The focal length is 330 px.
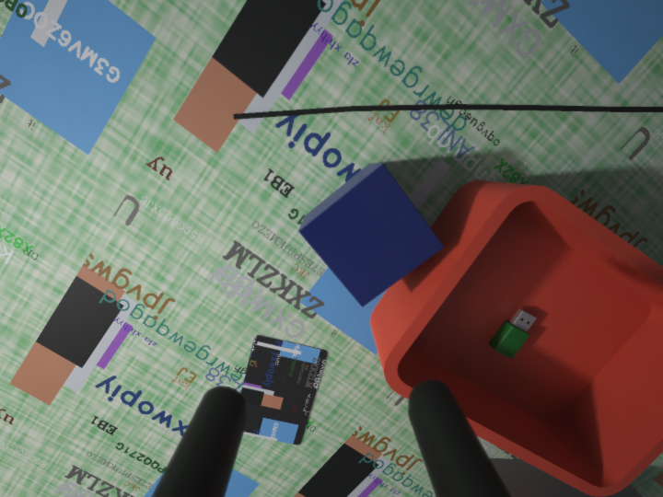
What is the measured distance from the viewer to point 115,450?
0.255 m

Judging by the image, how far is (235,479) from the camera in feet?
0.868

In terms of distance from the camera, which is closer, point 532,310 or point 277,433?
point 532,310

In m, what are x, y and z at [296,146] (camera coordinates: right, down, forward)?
(-0.021, -0.063, 0.201)

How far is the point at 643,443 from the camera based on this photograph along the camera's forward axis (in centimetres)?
19.9

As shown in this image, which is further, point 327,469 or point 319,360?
point 327,469

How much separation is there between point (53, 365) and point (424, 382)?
274 mm

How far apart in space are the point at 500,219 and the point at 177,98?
0.629 feet

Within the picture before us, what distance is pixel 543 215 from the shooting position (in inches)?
7.00

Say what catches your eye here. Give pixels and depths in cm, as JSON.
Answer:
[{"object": "card", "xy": [281, 387], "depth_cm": 24.3}, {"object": "bin", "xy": [573, 351], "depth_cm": 23.7}, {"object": "block", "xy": [369, 233], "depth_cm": 16.2}, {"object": "plug", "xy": [512, 334], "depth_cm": 22.1}]

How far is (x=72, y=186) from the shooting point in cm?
20.5

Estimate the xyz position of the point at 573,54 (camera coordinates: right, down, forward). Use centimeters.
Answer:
(14.2, -11.4, 19.2)

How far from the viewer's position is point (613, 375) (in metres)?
0.232

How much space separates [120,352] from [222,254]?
107 millimetres

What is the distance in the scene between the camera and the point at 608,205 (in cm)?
21.4

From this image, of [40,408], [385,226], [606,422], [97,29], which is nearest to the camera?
[385,226]

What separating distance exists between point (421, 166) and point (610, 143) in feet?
0.389

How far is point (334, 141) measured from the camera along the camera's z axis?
7.92 inches
